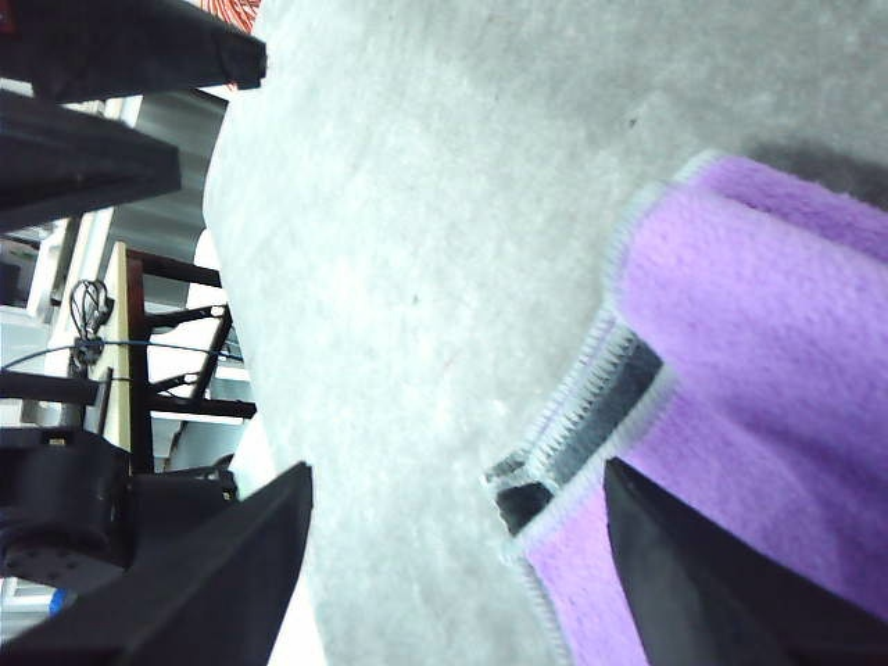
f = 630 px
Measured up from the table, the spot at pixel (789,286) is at 24 mm.
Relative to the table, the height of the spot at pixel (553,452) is 18 mm.
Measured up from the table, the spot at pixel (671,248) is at 28 mm.
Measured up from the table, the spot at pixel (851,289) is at 22 mm.
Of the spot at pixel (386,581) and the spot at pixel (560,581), the spot at pixel (560,581) is higher.
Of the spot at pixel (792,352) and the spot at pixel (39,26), the spot at pixel (39,26) is higher.
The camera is 137 mm above the table.
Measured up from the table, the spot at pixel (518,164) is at 0 mm.
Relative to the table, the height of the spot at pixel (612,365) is 16 mm.
